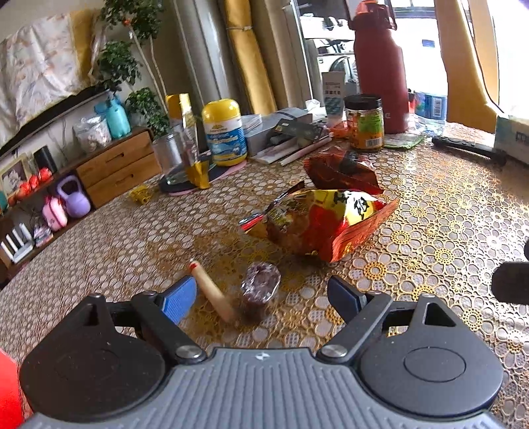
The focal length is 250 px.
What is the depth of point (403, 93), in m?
0.350
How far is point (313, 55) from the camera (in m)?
1.273
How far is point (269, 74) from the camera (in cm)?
132.6
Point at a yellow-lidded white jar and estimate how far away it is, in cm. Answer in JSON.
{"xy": [225, 132], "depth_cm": 36.0}
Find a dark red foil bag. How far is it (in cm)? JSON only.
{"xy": [341, 172], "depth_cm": 22.3}
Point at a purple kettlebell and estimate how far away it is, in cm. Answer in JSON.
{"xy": [73, 201], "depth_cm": 113.7}
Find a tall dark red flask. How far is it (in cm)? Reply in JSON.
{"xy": [380, 66], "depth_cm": 33.1}
